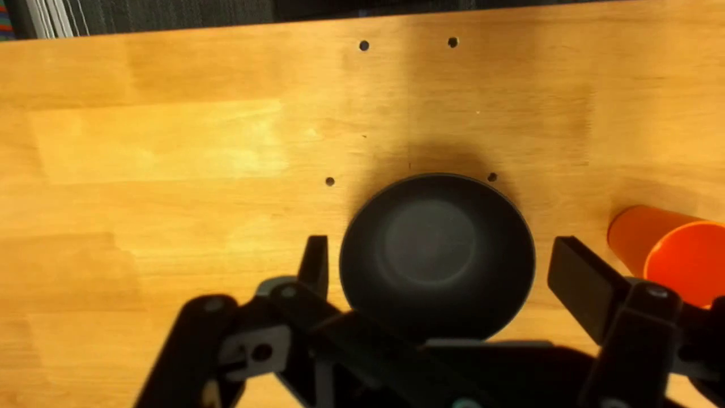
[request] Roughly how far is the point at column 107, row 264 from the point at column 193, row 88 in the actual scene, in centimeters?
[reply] I'd say 23.0 centimeters.
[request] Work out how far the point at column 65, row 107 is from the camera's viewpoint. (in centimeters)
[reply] About 42.7 centimeters from the camera.
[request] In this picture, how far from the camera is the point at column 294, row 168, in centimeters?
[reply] The depth is 42.5 centimeters.
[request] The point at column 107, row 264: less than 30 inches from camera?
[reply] Yep.
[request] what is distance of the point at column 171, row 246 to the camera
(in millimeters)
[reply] Looks like 461 millimeters.
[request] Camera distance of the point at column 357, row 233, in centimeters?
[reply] The depth is 39.2 centimeters.
